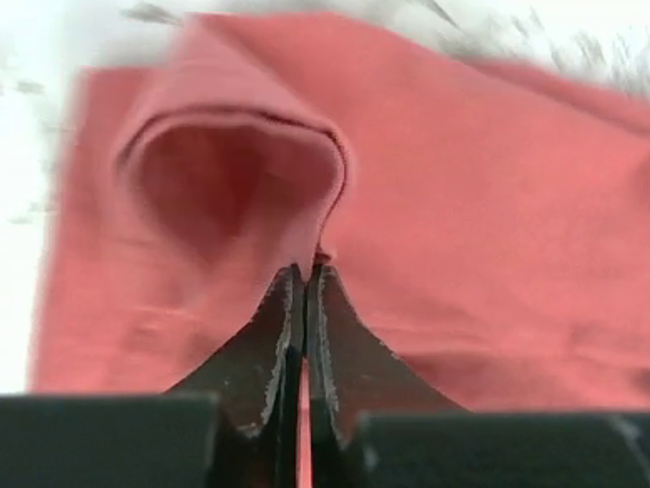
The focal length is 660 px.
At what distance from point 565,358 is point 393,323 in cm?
6.9

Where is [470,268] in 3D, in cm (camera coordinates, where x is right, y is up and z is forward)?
(5.3, -0.9, 24.2)

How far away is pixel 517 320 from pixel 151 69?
0.160m

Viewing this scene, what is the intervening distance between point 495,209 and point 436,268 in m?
0.030

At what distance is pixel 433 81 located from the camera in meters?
0.218

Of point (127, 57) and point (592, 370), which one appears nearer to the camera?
point (127, 57)

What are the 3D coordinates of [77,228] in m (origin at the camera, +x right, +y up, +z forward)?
(-0.085, 0.006, 0.223)

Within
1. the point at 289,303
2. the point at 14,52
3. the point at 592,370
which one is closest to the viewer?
the point at 289,303

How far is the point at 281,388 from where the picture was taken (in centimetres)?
8.4

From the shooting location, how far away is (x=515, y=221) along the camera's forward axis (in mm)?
237

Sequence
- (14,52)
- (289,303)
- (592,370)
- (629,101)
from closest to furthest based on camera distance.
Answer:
(289,303), (14,52), (629,101), (592,370)

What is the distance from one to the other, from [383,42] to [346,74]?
0.016 m

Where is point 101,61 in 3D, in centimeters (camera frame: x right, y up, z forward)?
(-7.6, 6.2, 21.7)

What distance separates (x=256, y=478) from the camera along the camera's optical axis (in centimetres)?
4.7

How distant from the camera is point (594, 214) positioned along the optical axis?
0.779 feet

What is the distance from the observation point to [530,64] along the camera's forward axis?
235 millimetres

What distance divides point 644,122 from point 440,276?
0.093m

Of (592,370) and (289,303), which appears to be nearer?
(289,303)

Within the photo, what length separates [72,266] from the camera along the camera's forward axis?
0.739 feet

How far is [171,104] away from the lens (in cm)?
18.0

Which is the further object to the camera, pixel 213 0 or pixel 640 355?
pixel 640 355

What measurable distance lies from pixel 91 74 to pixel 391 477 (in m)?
0.209

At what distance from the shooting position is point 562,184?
0.234m
